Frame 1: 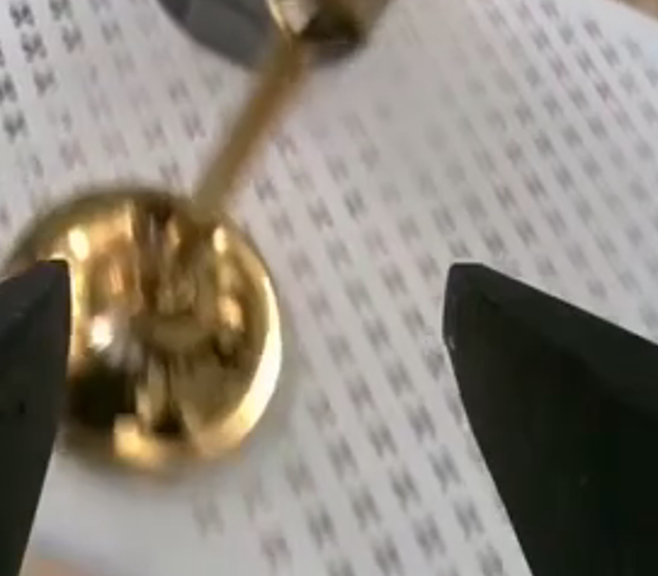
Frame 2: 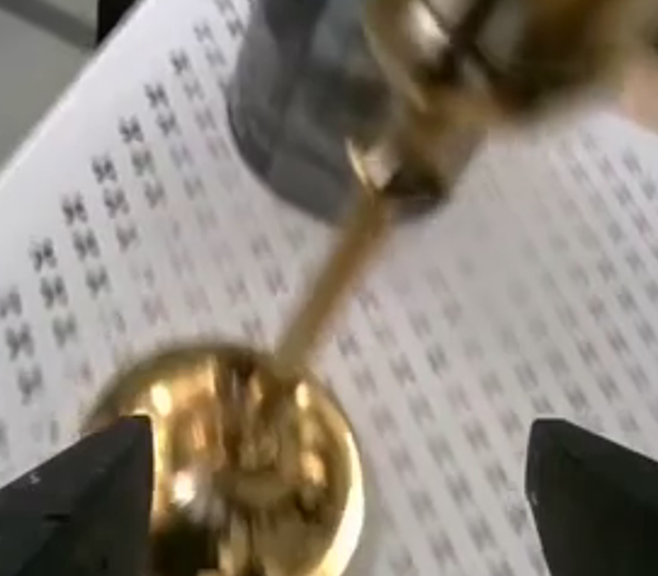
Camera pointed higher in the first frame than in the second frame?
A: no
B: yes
A
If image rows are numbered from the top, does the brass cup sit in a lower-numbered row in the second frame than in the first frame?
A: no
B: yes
A
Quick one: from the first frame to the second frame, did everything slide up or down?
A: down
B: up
A
